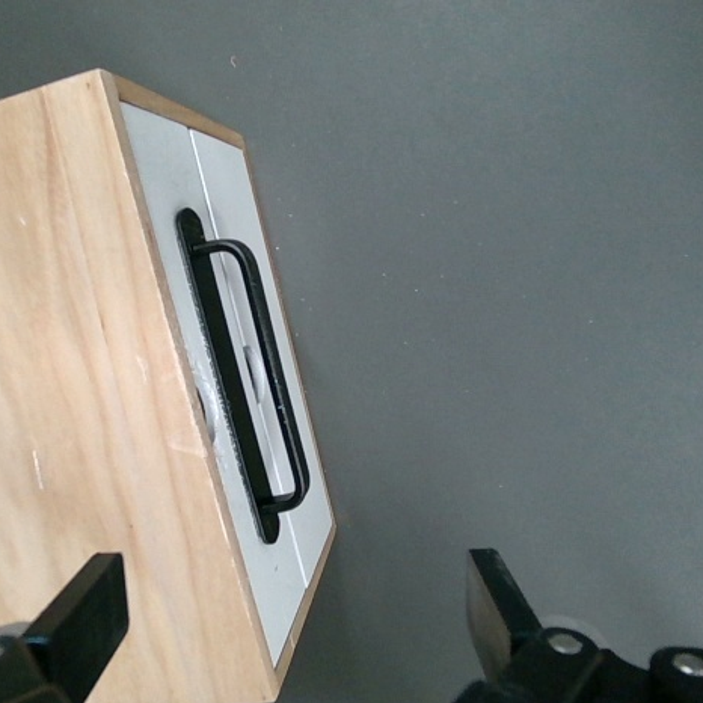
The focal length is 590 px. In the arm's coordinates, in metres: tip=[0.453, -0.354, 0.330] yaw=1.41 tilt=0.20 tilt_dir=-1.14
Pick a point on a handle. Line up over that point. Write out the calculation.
Handle: pixel (275, 376)
Going straight down, the gripper lands at: (390, 362)
Error right in the image ≈ -0.055 m
Error up in the image ≈ 0.021 m, ignoring height (the point only appears below the landing spot because of the viewpoint)
Image right, in the arm's axes = (cos(yaw), sin(yaw)) = (cos(1.41), sin(1.41)) = (0.160, 0.987)
Image up, in the arm's axes = (-sin(yaw), cos(yaw)) = (-0.987, 0.160)
Move = error right · image right + error up · image up = -0.055 · (0.160, 0.987) + 0.021 · (-0.987, 0.160) = (-0.030, -0.051) m
Goal = tip + move = (0.453, -0.354) + (-0.030, -0.051) = (0.423, -0.405) m
Distance to move = √((-0.030)² + (-0.051)²) = 0.059 m
Lined up already (within 0.02 m)? 0.059 ≥ 0.02, so no
